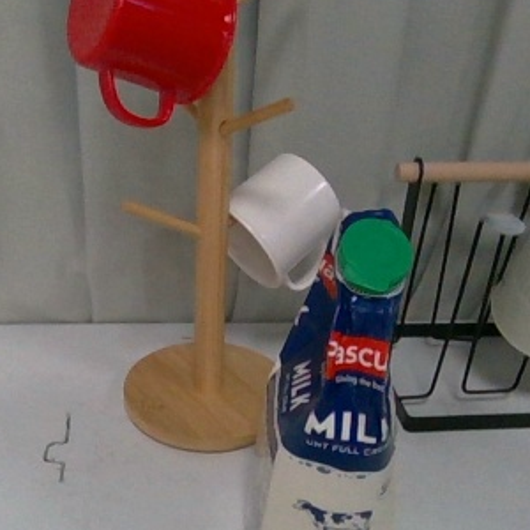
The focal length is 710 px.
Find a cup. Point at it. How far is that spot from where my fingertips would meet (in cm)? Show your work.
Where the fingertips would meet: pixel (238, 475), depth: about 10.2 cm
Cup: pixel (151, 16), depth: about 35.4 cm
Ahead = object depth - fingertip depth = 35.4 - 10.2 = 25.2 cm
Right of the fingertips: about -2.2 cm
Down from the fingertips: about -17.8 cm
Straight-line distance = sqrt(ahead^2 + right^2 + down^2) = sqrt(25.2^2 + (-2.2)^2 + (-17.8)^2) = 30.9 cm
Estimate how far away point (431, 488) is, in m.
0.460
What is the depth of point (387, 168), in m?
0.548
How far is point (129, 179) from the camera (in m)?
0.529
